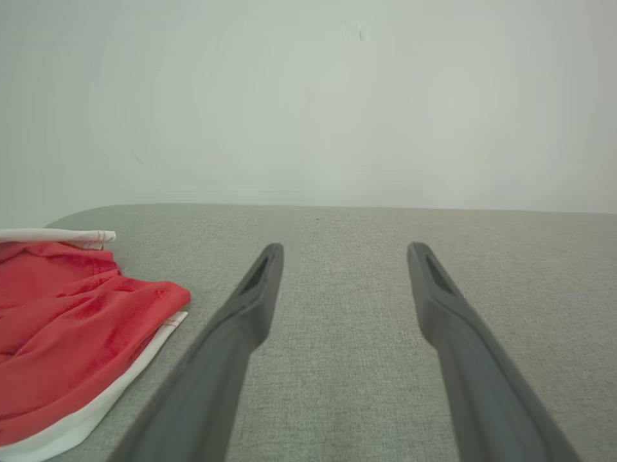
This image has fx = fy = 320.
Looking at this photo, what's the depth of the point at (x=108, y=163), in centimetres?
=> It's roughly 57.8 cm from the lens.
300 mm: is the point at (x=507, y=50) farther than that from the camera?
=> yes
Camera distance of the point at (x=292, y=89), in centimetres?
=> Around 52.0 cm.
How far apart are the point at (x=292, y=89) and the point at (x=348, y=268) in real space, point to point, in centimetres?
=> About 35.8 cm, straight-line.
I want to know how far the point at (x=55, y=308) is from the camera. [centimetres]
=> Roughly 20.8 cm.
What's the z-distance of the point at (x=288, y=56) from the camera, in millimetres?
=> Around 498 mm.
